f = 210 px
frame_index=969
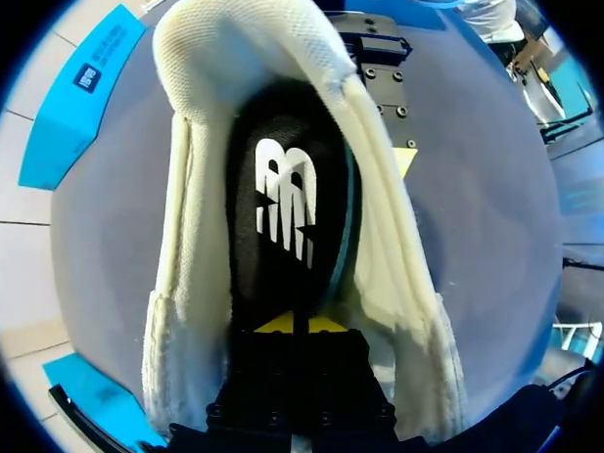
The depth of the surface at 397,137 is 3.1 inches.
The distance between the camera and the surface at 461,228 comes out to 4.8 inches.
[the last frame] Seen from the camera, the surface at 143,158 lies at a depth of 6.2 inches.
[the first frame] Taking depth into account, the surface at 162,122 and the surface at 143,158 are 1.6 inches apart.
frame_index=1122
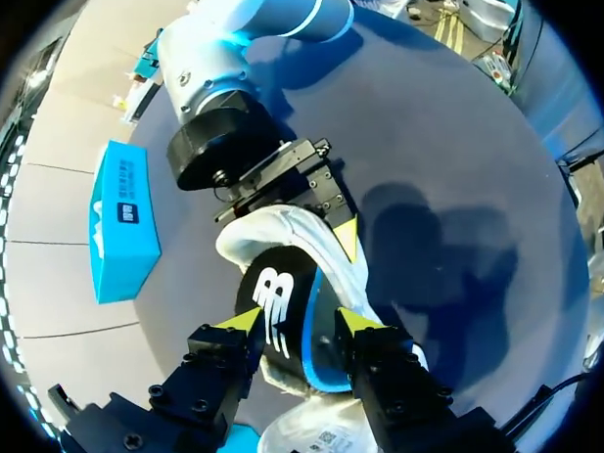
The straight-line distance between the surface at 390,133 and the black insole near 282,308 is 8.0 inches.
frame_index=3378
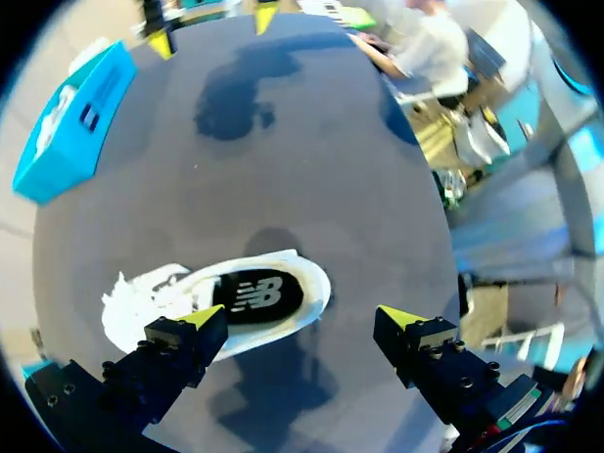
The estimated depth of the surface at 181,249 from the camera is 9.3 inches.
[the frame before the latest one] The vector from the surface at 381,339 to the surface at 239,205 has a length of 6.5 inches.
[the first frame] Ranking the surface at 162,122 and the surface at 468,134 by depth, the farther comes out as the surface at 162,122.
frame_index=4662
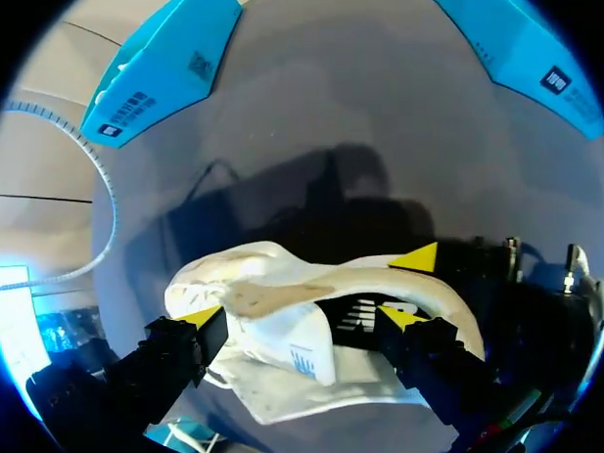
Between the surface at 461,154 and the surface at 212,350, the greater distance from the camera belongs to the surface at 461,154.
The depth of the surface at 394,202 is 6.9 inches.
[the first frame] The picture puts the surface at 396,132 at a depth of 3.1 inches.
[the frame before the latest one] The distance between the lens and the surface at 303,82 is 13.3 inches.
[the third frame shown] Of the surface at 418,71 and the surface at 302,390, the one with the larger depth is the surface at 418,71.
